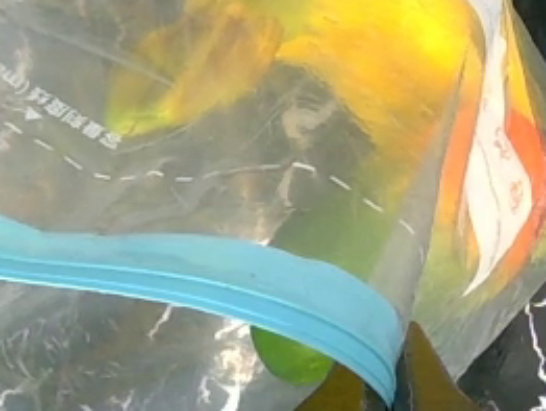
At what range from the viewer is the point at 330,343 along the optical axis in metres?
0.094

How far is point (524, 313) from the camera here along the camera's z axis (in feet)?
1.264

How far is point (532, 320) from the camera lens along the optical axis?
1.269ft

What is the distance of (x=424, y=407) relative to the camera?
0.324 ft
